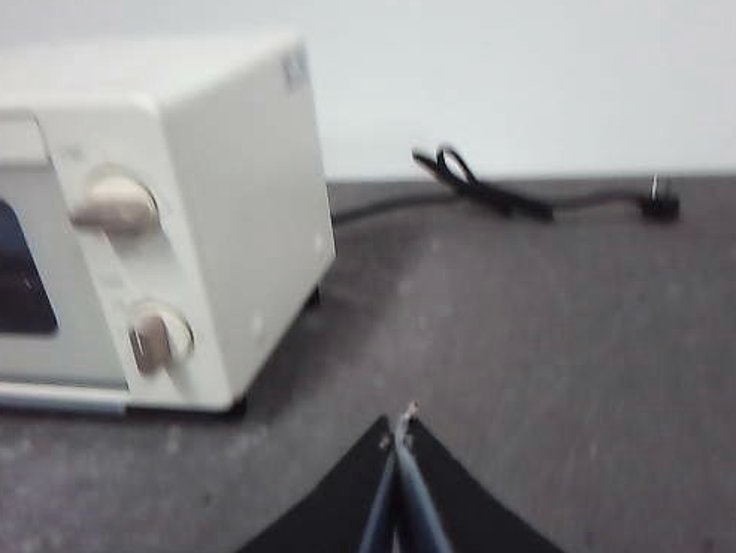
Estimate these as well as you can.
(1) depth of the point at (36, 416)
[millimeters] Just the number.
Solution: 445
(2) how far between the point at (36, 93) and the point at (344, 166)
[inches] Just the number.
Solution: 19.7
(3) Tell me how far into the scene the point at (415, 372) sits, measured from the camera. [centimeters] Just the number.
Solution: 44.7
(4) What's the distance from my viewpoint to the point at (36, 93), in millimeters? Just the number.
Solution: 330
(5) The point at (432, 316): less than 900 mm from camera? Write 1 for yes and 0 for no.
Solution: 1
